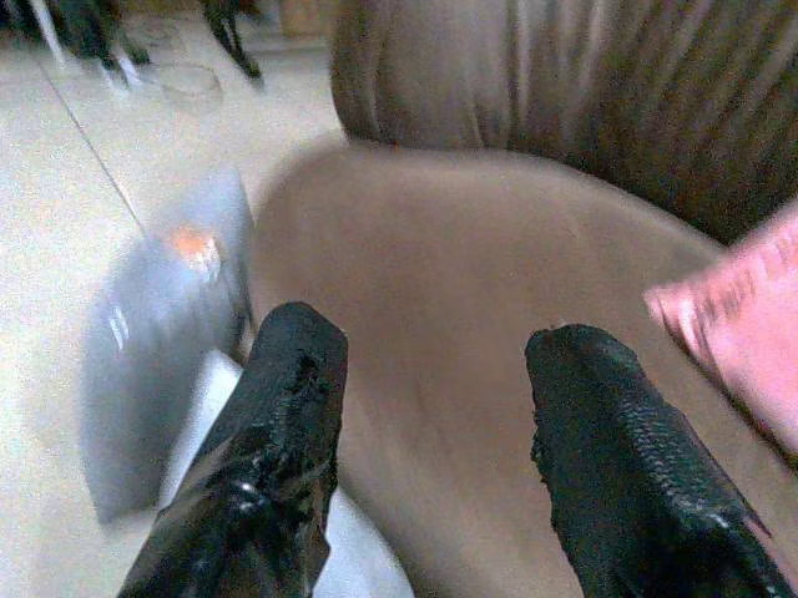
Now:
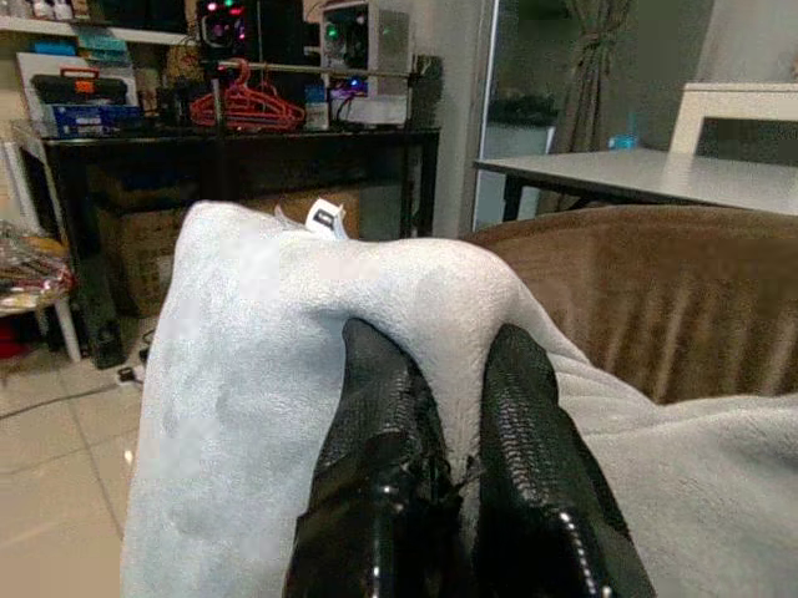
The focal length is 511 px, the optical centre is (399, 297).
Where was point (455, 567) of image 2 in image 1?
on the gripper
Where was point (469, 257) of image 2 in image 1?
moved
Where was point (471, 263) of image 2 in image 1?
moved
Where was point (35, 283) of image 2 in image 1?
out of view
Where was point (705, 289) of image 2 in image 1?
out of view
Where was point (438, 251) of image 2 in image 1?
moved
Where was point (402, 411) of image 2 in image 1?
on the gripper
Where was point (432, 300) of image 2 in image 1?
moved
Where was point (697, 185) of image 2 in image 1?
out of view
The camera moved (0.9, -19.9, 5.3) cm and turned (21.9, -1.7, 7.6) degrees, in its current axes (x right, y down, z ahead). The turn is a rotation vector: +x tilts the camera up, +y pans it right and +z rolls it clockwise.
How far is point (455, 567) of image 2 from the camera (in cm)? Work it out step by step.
Same point in image 1: it moves with the camera, so can't triangulate
Depth ≈ 6.1 cm
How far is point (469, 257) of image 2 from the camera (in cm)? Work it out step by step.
Same point in image 1: it moved, so can't triangulate
Depth ≈ 8.4 cm
